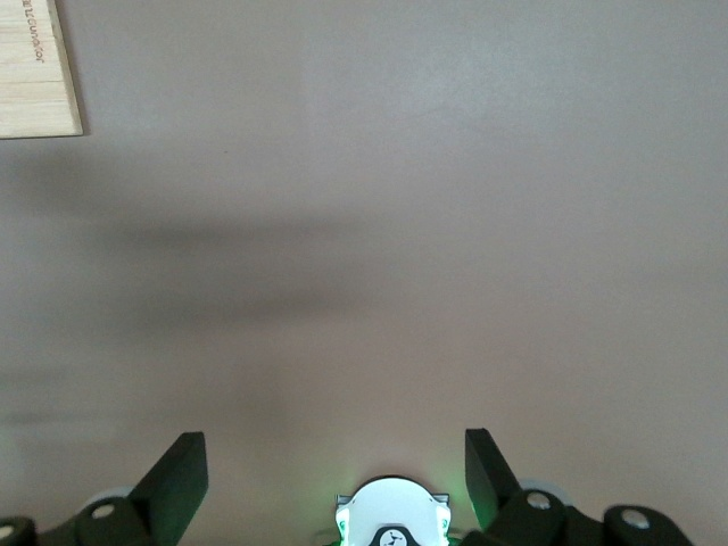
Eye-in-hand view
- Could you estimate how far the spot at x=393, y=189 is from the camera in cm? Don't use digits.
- Fifty-eight centimetres
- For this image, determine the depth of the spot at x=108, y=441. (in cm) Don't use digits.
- Seventy-one centimetres
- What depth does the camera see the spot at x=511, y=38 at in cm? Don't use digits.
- Fifty-two centimetres
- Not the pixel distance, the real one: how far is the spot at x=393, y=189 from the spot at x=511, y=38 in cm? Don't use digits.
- Twenty-three centimetres
